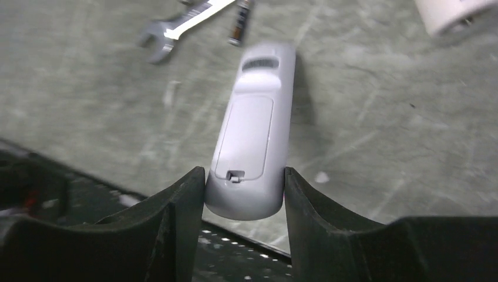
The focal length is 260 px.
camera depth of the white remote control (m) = 0.13
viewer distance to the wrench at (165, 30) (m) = 0.26
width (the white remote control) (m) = 0.04
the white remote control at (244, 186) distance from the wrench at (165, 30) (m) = 0.21
